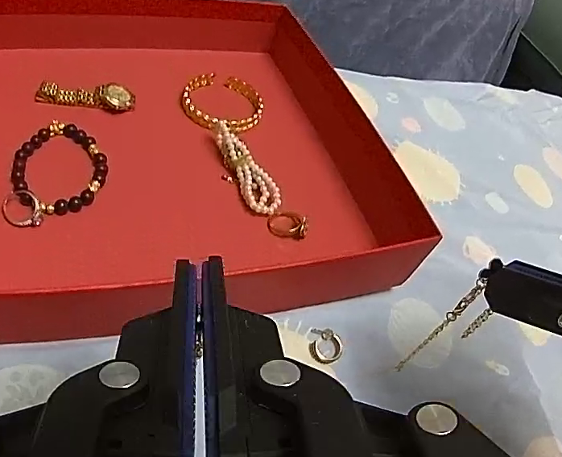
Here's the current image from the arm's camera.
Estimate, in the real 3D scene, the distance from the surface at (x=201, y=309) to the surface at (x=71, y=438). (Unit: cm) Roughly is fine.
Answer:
5 centimetres
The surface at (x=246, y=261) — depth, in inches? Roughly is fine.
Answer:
11 inches
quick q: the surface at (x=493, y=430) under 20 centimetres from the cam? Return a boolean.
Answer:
False
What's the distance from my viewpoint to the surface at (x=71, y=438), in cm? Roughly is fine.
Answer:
6 centimetres
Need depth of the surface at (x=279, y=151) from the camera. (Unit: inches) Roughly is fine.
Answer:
13 inches
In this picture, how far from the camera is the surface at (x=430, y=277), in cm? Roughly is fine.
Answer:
32 centimetres
